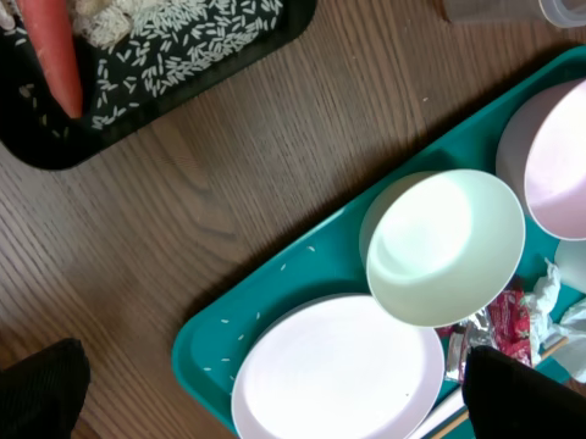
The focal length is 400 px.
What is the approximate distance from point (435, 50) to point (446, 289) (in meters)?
0.18

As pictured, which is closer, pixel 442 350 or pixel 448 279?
pixel 448 279

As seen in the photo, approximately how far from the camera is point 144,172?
260 millimetres

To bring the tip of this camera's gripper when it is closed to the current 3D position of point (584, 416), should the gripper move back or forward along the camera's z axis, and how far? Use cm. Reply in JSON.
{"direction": "back", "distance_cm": 3.2}

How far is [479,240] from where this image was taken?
311 millimetres

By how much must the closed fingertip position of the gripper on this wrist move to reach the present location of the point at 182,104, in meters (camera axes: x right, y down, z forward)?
(-0.065, -0.107, 0.154)

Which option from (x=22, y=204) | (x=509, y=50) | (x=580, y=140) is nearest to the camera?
(x=22, y=204)

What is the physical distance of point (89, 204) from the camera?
0.26m

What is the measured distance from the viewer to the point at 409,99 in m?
0.28

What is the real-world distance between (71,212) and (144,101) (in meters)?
0.09

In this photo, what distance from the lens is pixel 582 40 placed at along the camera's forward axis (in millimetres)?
299

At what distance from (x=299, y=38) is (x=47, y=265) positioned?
0.23 m

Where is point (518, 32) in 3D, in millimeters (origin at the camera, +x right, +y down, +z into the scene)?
(160, -133, 286)

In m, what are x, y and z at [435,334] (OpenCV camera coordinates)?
(0.120, 0.098, 0.340)

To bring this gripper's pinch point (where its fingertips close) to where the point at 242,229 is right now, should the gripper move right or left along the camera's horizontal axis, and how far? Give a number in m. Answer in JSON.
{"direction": "left", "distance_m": 0.033}

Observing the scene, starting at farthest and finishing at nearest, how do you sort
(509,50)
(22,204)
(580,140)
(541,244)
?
1. (541,244)
2. (580,140)
3. (509,50)
4. (22,204)

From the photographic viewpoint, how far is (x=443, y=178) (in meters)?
0.29

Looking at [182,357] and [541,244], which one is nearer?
[182,357]

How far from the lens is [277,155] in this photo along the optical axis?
0.909ft

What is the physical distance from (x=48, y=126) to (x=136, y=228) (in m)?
0.08

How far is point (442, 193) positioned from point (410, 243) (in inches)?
1.80

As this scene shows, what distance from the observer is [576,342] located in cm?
37.6

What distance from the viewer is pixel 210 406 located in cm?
31.6

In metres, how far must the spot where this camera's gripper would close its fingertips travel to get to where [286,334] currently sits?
0.23

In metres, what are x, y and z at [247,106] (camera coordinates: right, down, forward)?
(-0.030, -0.075, 0.261)

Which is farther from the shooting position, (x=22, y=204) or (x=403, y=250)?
(x=403, y=250)

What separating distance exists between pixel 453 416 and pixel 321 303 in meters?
0.21
